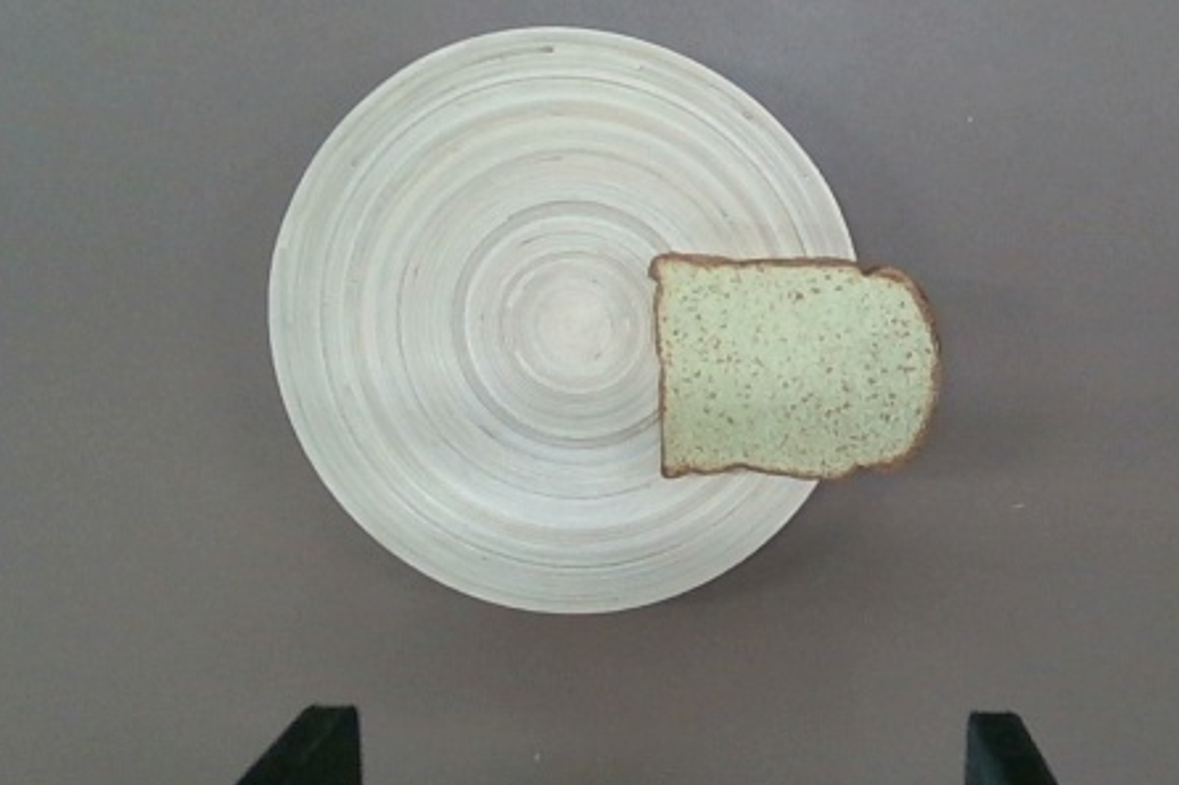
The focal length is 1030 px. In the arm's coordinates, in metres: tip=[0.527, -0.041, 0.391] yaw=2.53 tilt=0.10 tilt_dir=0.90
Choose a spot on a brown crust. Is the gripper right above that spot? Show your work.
Brown crust: pixel (699, 260)
Going straight down, the gripper lands at: (716, 334)
Error right in the picture: about -0.007 m
Error up in the picture: about 0.036 m
Picture right, in the arm's axes = (cos(yaw), sin(yaw)) = (cos(2.53), sin(2.53)) = (-0.819, 0.574)
Picture up, in the arm's axes = (-sin(yaw), cos(yaw)) = (-0.574, -0.819)
Move = error right * picture right + error up * picture up = -0.007 * (-0.819, 0.574) + 0.036 * (-0.574, -0.819) = (-0.015, -0.034) m
Target = tip + move = (0.527, -0.041) + (-0.015, -0.034) = (0.512, -0.075) m
Distance to move = sqrt((-0.015)^2 + (-0.034)^2) = 0.037 m
Lined up (within 0.02 m)? 0.037 >= 0.02, so no
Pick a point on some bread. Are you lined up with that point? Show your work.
Bread: pixel (797, 360)
Going straight down, the gripper lands at: (716, 334)
Error right in the picture: about 0.040 m
Error up in the picture: about -0.012 m
Picture right, in the arm's axes = (cos(yaw), sin(yaw)) = (cos(2.53), sin(2.53)) = (-0.819, 0.574)
Picture up, in the arm's axes = (-sin(yaw), cos(yaw)) = (-0.574, -0.819)
Move = error right * picture right + error up * picture up = 0.040 * (-0.819, 0.574) + (-0.012) * (-0.574, -0.819) = (-0.026, 0.033) m
Target = tip + move = (0.527, -0.041) + (-0.026, 0.033) = (0.501, -0.008) m
Distance to move = sqrt((-0.026)^2 + 0.033^2) = 0.042 m
Lined up (within 0.02 m)? 0.042 >= 0.02, so no
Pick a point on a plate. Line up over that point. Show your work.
Plate: pixel (474, 228)
Going straight down, the gripper lands at: (716, 334)
Error right in the picture: about -0.125 m
Error up in the picture: about 0.054 m
Picture right, in the arm's axes = (cos(yaw), sin(yaw)) = (cos(2.53), sin(2.53)) = (-0.819, 0.574)
Picture up, in the arm's axes = (-sin(yaw), cos(yaw)) = (-0.574, -0.819)
Move = error right * picture right + error up * picture up = -0.125 * (-0.819, 0.574) + 0.054 * (-0.574, -0.819) = (0.071, -0.116) m
Target = tip + move = (0.527, -0.041) + (0.071, -0.116) = (0.598, -0.157) m
Distance to move = sqrt(0.071^2 + (-0.116)^2) = 0.136 m
Lined up already (within 0.02 m)? 0.136 >= 0.02, so no
